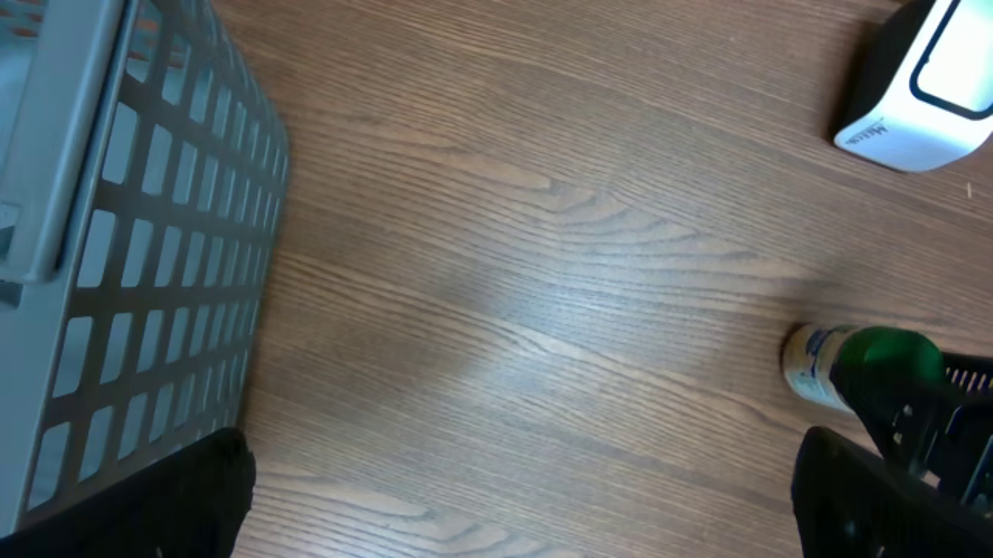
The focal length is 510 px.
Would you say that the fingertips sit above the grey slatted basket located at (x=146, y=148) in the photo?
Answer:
No.
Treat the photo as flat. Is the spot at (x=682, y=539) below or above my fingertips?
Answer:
In the photo, the spot at (x=682, y=539) is below the fingertips.
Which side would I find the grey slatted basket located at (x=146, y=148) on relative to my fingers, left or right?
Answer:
The lateral correction needed for the grey slatted basket is to the left.
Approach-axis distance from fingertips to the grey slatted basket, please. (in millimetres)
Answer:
Counting only the direction the gripper points, the grey slatted basket is ahead of the jaw tips by 104 millimetres.
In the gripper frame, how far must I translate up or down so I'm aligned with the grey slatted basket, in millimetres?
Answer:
In the eye-in-hand camera, the up/down gap between the gripper's aim and the grey slatted basket is 37 millimetres up.
